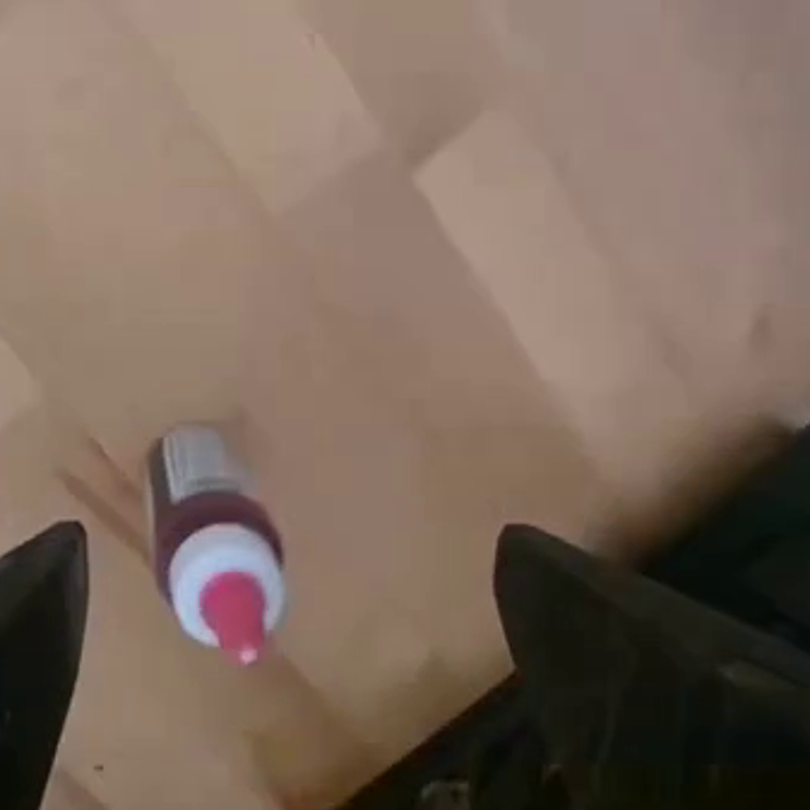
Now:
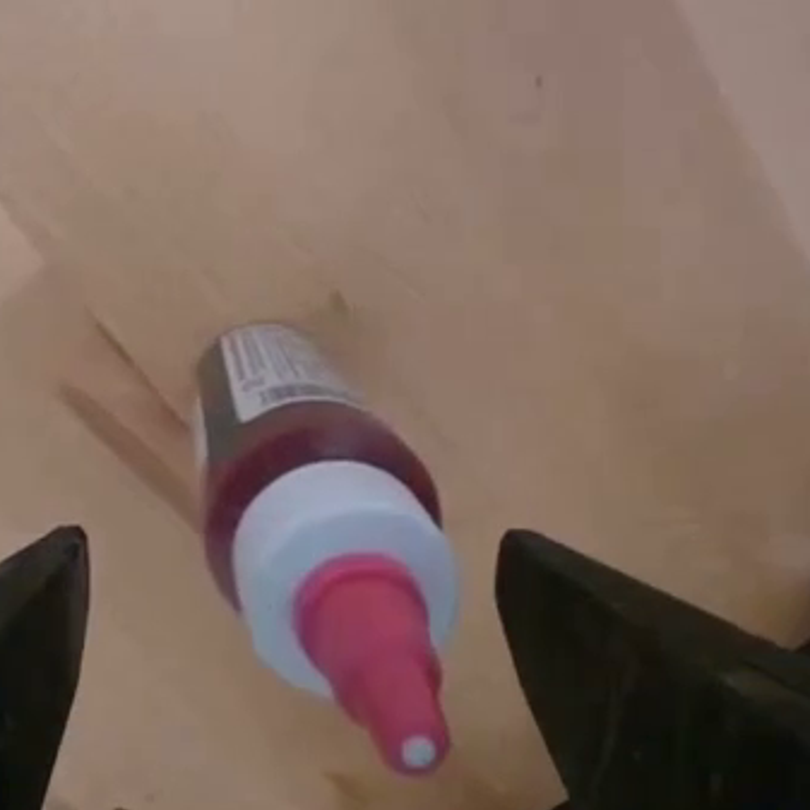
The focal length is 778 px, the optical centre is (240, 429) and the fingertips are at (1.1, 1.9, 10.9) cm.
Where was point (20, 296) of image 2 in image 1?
[31, 413]
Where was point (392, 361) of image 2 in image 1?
[272, 448]
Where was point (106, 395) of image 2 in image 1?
[88, 476]
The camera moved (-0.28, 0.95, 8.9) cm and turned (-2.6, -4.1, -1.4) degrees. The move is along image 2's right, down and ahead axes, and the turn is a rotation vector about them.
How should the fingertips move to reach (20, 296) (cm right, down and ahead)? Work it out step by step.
Match in image 1: (31, 413)
Lens distortion: small
With the camera's turn undone = (31, 413) rotated by (2.6, 4.1, 1.4) degrees = (90, 374)
Shift in y = 374 − 296 = 78 px
Pixels from centre = 374 − 429 = -55 px
Depth = (focal length × move down − pixels from centre × move ahead) ÷ shift = (778 × 0.95 − (-55) × 8.9) ÷ 78 = (739.1 − (-489.5)) ÷ 78 = 1228.6 ÷ 78 = 15.8 cm
Right of the camera = (x − centre x) × depth ÷ focal length = (20 − 240) × 15.8 ÷ 778 = -4.5 cm
Down from the camera = (y − centre y) × depth ÷ focal length = (296 − 429) × 15.8 ÷ 778 = -2.7 cm
Offset = (right, down, depth) − fingertips = (-4.5, -2.7, 15.8) − (1.1, 1.9, 10.9) = (-5.6, -4.6, 4.9) cm
Between the fingers? no
